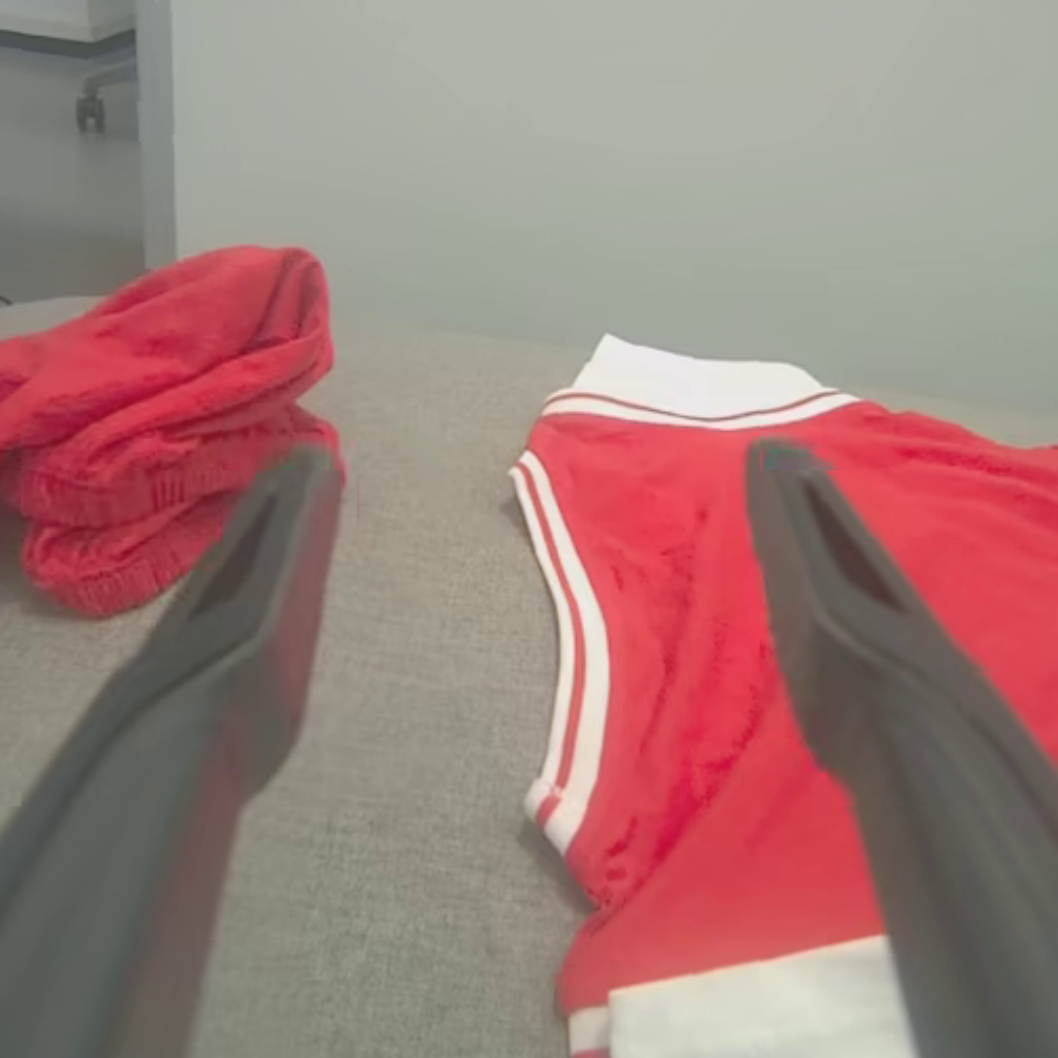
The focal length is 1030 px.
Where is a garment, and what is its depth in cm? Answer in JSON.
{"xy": [114, 418], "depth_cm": 30.4}
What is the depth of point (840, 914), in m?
0.242
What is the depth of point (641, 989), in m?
0.218
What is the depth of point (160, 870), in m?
0.065
